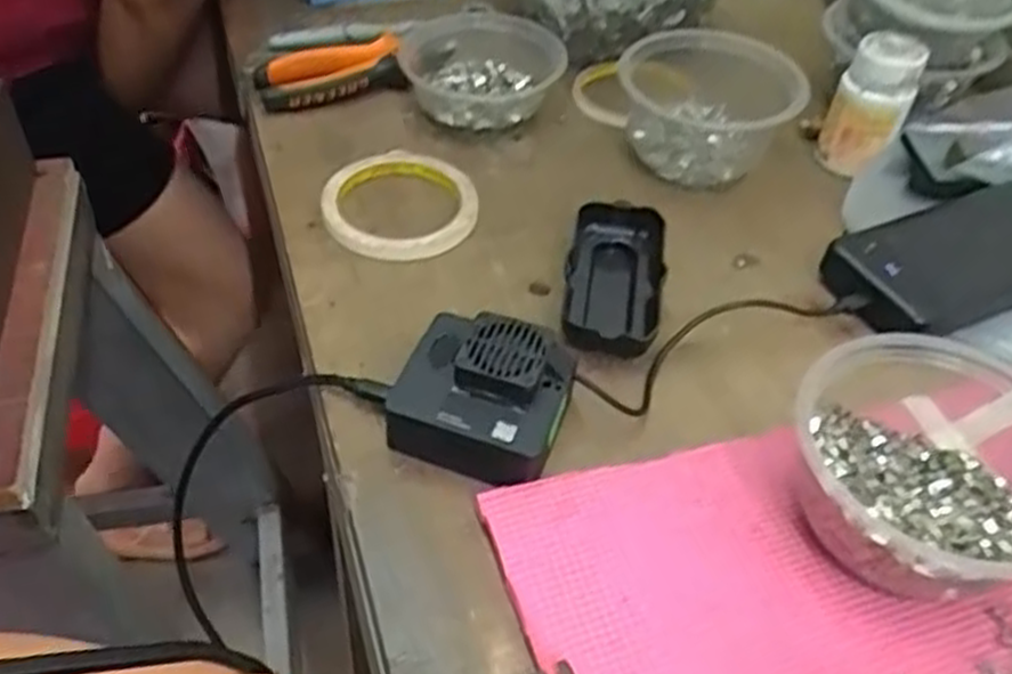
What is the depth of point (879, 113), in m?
0.55
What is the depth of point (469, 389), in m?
0.42
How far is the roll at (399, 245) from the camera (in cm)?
56.8
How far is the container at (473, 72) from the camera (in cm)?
65.1
